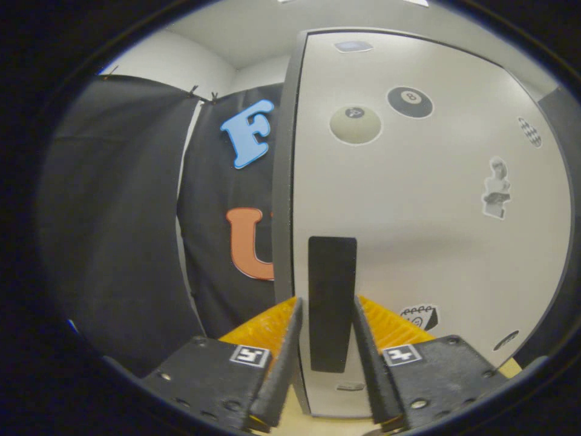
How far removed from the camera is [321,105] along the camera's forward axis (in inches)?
6.40

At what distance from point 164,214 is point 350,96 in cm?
91.7

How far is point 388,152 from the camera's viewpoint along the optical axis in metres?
0.145

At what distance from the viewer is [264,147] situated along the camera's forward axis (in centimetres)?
79.7

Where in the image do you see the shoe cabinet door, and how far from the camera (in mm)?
(431,200), 134 mm

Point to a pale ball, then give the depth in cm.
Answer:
(355, 125), 15.3 cm

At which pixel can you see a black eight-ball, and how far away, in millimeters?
[410, 102], 136 millimeters

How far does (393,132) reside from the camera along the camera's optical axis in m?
0.143

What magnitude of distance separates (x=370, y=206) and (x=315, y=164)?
0.205 feet

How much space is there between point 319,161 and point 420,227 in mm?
109

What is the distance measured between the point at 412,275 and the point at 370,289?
0.040 metres

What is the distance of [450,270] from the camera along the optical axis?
124mm

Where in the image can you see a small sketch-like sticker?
(420, 316)

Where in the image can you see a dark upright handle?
(331, 303)

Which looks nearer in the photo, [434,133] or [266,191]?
[434,133]

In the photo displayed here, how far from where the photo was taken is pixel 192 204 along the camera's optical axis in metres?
0.889

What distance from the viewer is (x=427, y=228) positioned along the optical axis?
0.439ft

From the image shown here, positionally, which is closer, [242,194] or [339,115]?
[339,115]

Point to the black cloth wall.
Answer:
(122, 230)

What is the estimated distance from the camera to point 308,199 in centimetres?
16.3

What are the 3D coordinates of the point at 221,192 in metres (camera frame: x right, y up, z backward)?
(-0.323, 0.131, -0.853)

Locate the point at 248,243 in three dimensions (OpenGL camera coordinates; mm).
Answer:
(-179, -122, -801)
